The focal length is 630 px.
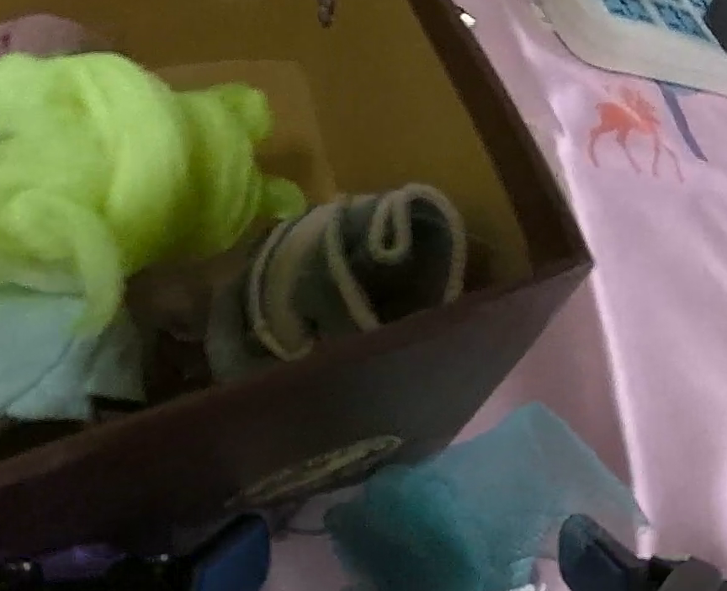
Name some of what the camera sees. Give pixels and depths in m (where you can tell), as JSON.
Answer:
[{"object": "power strip", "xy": [661, 27], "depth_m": 0.312}, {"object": "teal puff", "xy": [434, 572]}, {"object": "box", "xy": [257, 427], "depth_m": 0.092}]

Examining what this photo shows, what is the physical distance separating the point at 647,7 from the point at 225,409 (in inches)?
14.20

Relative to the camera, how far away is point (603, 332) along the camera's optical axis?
0.722 feet

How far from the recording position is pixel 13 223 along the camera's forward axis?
9.6cm

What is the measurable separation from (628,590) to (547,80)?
267 millimetres

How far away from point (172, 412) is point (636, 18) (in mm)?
342

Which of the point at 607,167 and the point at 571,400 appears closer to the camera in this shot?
the point at 571,400

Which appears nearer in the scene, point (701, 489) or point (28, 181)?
point (28, 181)

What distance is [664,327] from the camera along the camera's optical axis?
236 mm

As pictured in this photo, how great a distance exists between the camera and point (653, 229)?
0.265 m

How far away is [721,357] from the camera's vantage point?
234mm

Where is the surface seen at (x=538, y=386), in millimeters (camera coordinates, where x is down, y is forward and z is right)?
(31, 211, 61)

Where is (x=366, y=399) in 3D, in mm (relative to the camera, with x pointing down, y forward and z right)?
(17, 102, 0)

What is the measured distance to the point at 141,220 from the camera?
4.60 inches

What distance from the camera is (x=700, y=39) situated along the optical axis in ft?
1.043

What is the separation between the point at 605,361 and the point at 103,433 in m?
0.187

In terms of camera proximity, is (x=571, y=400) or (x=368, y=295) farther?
(x=571, y=400)

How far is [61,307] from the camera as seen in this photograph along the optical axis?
0.370ft
